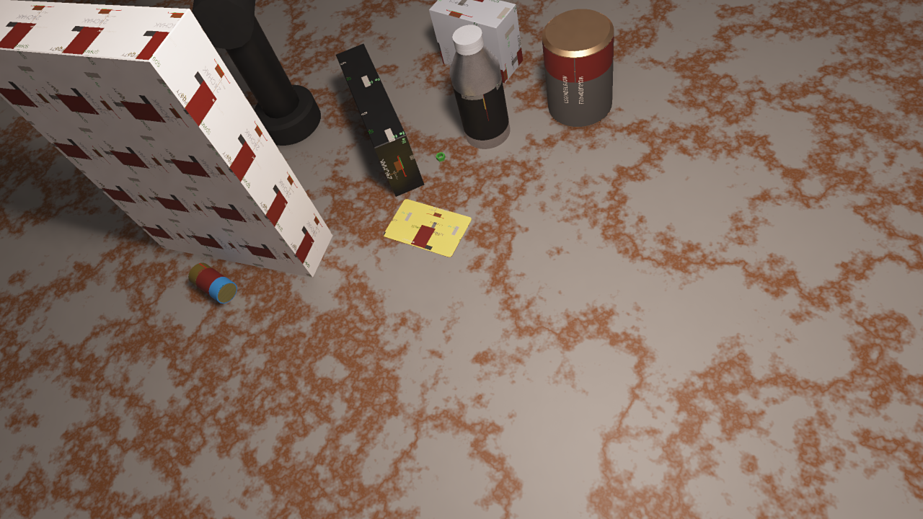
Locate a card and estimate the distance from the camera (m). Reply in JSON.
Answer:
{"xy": [427, 228], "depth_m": 0.690}

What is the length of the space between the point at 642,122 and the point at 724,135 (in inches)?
3.49

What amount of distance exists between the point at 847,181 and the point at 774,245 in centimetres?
10.8

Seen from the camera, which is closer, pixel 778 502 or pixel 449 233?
pixel 778 502

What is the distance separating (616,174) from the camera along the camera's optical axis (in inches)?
26.86

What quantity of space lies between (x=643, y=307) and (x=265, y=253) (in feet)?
1.279

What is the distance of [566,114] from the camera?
2.330ft

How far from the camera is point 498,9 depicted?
2.408 feet

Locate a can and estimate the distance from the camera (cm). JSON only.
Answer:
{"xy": [579, 67], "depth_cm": 64.8}

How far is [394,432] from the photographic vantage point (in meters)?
0.575

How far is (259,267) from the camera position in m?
0.705

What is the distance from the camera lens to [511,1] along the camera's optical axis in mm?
871

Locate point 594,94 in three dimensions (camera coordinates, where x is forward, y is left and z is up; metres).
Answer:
(0.682, -0.144, 0.179)

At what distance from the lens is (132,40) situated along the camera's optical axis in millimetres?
452

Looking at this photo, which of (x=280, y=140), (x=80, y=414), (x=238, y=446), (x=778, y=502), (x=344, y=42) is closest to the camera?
(x=778, y=502)

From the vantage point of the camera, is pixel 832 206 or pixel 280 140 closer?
pixel 832 206

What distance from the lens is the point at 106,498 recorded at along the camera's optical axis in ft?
1.944

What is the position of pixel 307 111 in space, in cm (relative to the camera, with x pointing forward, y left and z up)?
(77.9, 19.1, 18.3)

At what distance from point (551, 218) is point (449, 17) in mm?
280
